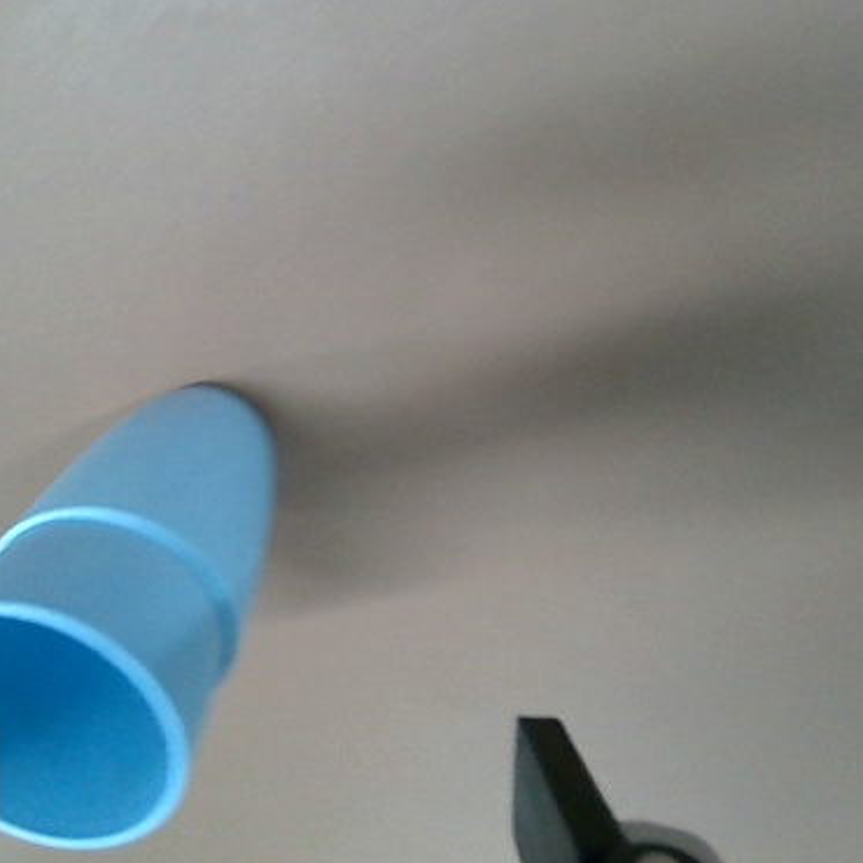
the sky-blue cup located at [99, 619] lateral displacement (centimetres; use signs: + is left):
3.7
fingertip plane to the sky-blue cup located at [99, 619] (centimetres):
3.5
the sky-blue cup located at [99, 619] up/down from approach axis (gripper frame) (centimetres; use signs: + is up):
1.1
